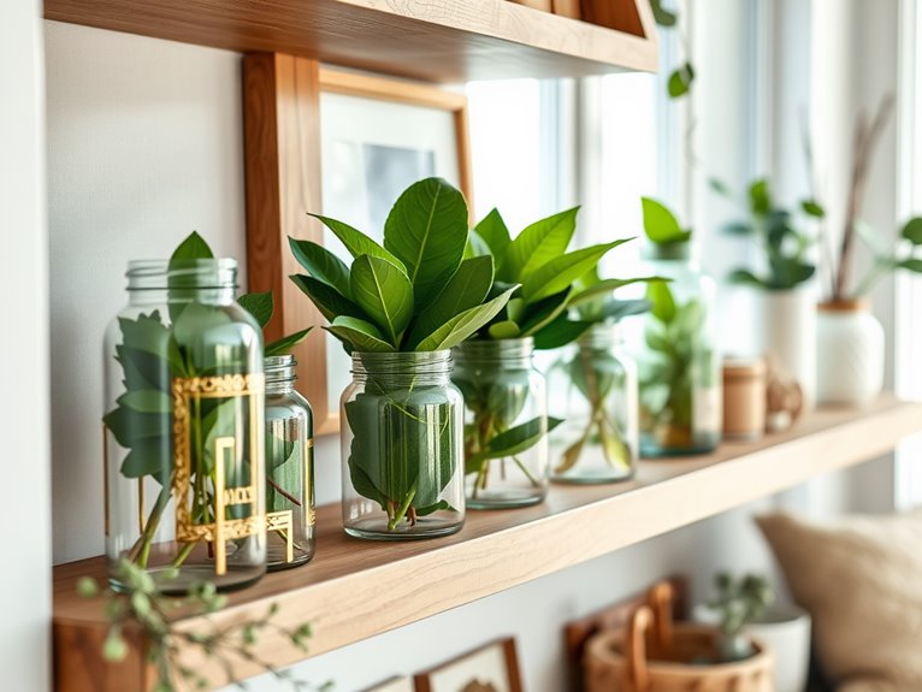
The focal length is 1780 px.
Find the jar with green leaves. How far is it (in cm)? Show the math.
Location: (403, 359)
Opposite edges: (400, 536), (411, 185)
Span in pixels = √((411 - 400)² + (536 - 185)²) = 351 px
Actual span ≈ 26.3 cm
Distance = focal length · actual span / span in pixels = 1780 · 26.3 / 351 = 133.4 cm
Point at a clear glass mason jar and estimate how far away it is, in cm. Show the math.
Location: (185, 427)
Opposite edges: (176, 261), (190, 584)
Span in pixels = √((190 - 176)² + (584 - 261)²) = 323 px
Actual span ≈ 22.1 cm
Distance = focal length · actual span / span in pixels = 1780 · 22.1 / 323 = 121.8 cm
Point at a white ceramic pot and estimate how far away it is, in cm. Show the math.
Location: (787, 336)
Opposite edges: (774, 291), (809, 409)
Span in pixels = √((809 - 774)² + (409 - 291)²) = 123 px
Actual span ≈ 14.4 cm
Distance = focal length · actual span / span in pixels = 1780 · 14.4 / 123 = 208.4 cm
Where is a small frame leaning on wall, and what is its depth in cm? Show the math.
Location: (334, 179)
Opposite edges: (315, 429), (359, 75)
Span in pixels = √((359 - 315)² + (429 - 75)²) = 357 px
Actual span ≈ 30.2 cm
Distance = focal length · actual span / span in pixels = 1780 · 30.2 / 357 = 150.6 cm
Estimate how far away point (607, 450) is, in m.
1.63
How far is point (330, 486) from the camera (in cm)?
153.1
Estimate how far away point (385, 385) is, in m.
1.34
